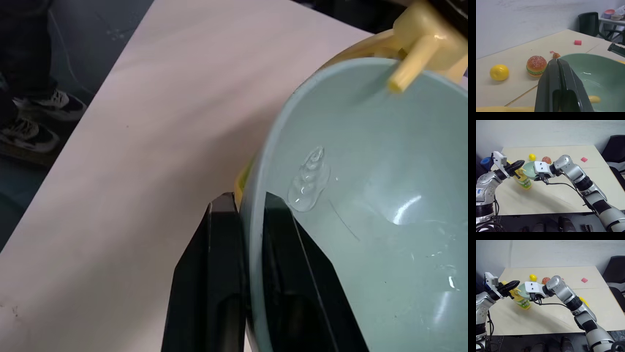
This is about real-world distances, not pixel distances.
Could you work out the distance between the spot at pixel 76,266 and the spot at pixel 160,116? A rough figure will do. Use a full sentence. The actual distance between the spot at pixel 76,266 and the spot at pixel 160,116 is close to 16cm.
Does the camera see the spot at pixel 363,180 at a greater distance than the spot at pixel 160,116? no
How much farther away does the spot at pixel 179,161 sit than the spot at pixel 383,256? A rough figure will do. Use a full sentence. Taking the spot at pixel 383,256 as the reference, the spot at pixel 179,161 is farther away by 14cm.
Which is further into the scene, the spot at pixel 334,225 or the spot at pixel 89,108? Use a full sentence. Of the spot at pixel 334,225 and the spot at pixel 89,108, the one farther from the camera is the spot at pixel 89,108.
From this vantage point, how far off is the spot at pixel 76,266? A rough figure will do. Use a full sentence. The depth of the spot at pixel 76,266 is 22cm.
